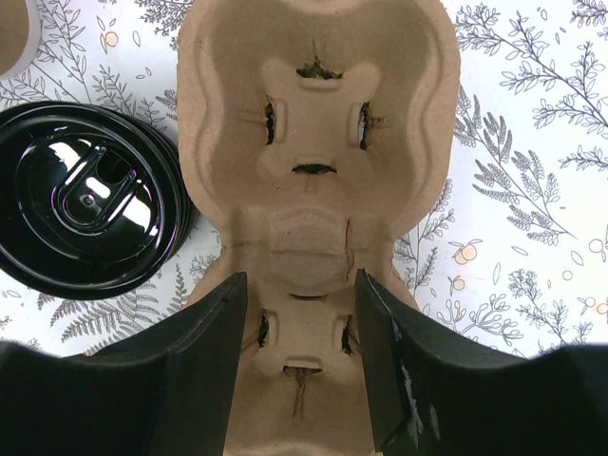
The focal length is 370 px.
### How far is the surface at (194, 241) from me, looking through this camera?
22.5 centimetres

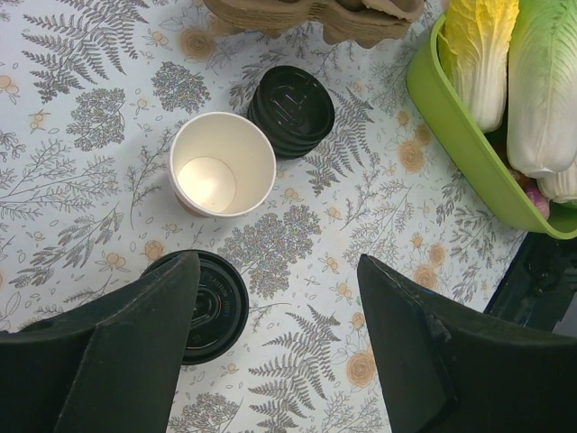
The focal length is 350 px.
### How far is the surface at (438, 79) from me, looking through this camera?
43.0 centimetres

